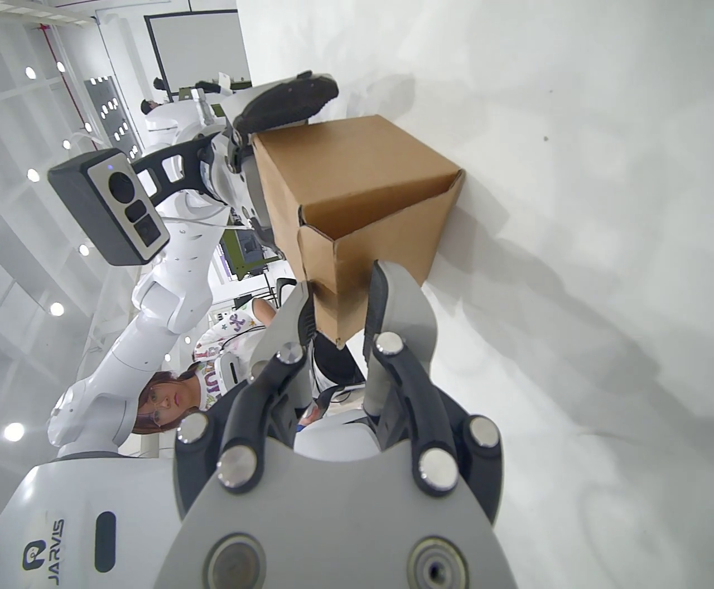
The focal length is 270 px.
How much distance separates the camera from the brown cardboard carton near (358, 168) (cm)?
11.8 centimeters.
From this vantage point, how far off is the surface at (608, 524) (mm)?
99 millimeters.
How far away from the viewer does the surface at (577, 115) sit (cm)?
7.4 centimeters.
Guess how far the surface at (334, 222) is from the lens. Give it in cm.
11.0 centimeters.
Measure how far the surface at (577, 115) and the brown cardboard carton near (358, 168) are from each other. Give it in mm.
78 millimeters.
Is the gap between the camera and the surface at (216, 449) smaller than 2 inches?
No.
